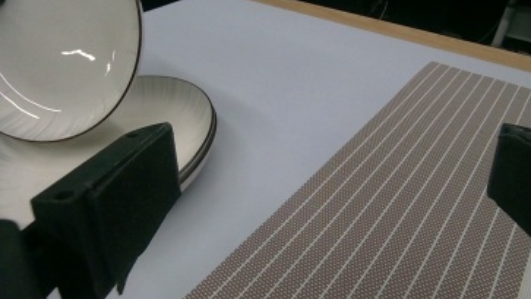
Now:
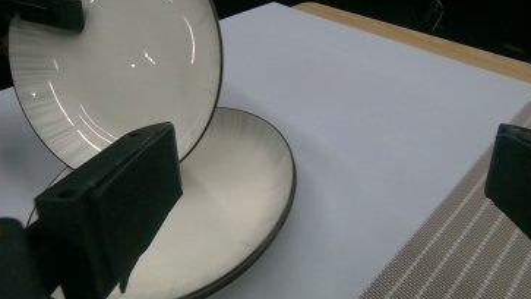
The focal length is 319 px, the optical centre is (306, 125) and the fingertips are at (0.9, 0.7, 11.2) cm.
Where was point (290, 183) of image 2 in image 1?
[207, 130]
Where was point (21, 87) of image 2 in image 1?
out of view
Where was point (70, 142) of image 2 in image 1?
[0, 110]
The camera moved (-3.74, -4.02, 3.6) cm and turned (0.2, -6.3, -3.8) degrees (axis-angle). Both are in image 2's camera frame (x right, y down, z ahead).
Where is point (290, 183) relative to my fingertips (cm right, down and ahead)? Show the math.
Match in image 1: (207, 130)
Lens distortion: small
With the camera's turn undone = (207, 130) rotated by (-0.2, 6.3, 3.8) degrees = (244, 126)
Parallax in y = 126 - 183 = -57 px
Pixels from centre = 126 - 125 = 1 px
Depth = (focal length * move down - pixels from centre * move ahead) / parallax = (319 * (-4.02) - 1 * 3.6) / (-57) = (-1282.38 - 3.6) / (-57) = -1285.98 / (-57) = 22.6 cm
Right of the camera = (x - centre x) * depth / focal length = (290 - 306) * 22.6 / 319 = -1.1 cm
Down from the camera = (y - centre y) * depth / focal length = (183 - 125) * 22.6 / 319 = 4.1 cm
From the fingertips = (right, down, depth) - fingertips = (-1.1, 4.1, 22.6) - (0.9, 0.7, 11.2) = (-2.0, 3.4, 11.4) cm
Is that point where the fingertips would close? no
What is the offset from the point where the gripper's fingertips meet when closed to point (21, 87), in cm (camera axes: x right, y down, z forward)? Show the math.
Match in image 1: out of view, so can't triangulate
Depth: about 24.0 cm
Right of the camera: about -21.7 cm
Down from the camera: about -2.9 cm
From the fingertips = (right, down, depth) - fingertips = (-21.7, -2.9, 24.0) - (0.9, 0.7, 11.2) = (-22.6, -3.6, 12.8) cm
Is that point where the fingertips would close? no
